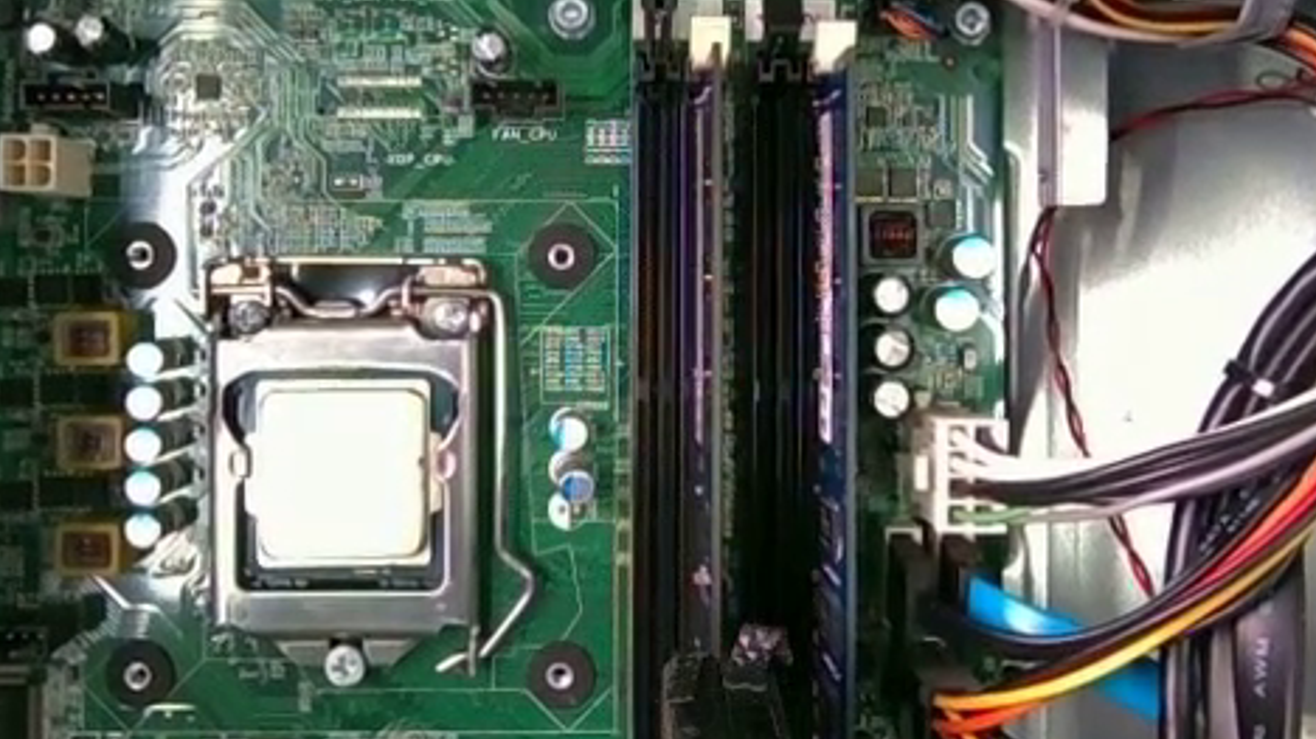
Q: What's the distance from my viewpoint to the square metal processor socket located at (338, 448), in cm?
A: Measured from the camera, the square metal processor socket located at (338, 448) is 19.4cm away.
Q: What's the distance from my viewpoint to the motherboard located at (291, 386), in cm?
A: Measured from the camera, the motherboard located at (291, 386) is 19.5cm away.
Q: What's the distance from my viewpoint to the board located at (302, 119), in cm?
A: Measured from the camera, the board located at (302, 119) is 20.1cm away.
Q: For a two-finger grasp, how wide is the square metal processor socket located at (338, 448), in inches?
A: The true width of the square metal processor socket located at (338, 448) is 1.2in.
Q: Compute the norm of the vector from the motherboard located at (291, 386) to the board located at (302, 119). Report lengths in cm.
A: The 3D distance between the motherboard located at (291, 386) and the board located at (302, 119) comes to 4.8cm.
